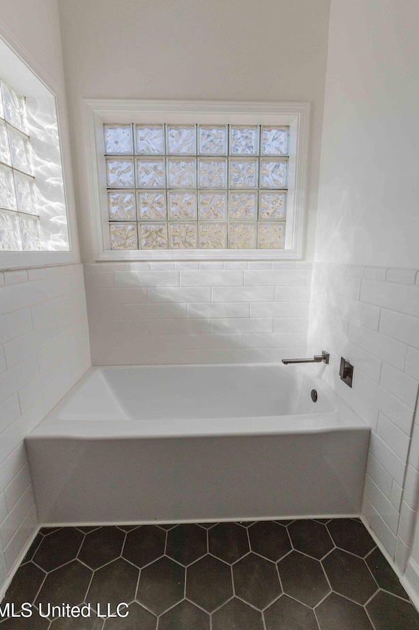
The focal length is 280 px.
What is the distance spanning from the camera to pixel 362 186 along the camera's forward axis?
1231 millimetres

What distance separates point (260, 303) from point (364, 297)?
705mm

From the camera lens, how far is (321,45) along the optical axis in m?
1.52

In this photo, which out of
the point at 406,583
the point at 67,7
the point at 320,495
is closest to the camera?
the point at 406,583

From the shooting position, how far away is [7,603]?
3.16ft

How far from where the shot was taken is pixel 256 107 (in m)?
1.58

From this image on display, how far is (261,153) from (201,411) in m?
1.68

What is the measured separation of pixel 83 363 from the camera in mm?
1734

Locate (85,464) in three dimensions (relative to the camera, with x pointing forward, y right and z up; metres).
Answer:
(1.15, -0.49, -0.60)

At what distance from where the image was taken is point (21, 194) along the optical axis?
4.62 feet

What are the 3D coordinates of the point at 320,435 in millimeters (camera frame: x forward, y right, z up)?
(1147, 447, -486)

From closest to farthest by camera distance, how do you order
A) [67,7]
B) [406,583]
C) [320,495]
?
[406,583], [320,495], [67,7]

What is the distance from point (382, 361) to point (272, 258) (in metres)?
0.92

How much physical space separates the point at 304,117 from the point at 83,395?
77.9 inches

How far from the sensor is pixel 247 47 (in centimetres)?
151

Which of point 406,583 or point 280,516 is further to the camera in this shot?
point 280,516

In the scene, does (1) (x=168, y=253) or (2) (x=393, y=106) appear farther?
(1) (x=168, y=253)

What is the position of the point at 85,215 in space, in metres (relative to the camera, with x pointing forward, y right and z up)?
(1.69, -0.74, 0.60)

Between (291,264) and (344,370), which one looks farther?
(291,264)

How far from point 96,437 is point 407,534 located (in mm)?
1169

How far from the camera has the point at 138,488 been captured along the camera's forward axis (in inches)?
46.5

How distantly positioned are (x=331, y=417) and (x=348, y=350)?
1.06 ft

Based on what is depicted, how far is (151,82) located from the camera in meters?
1.54
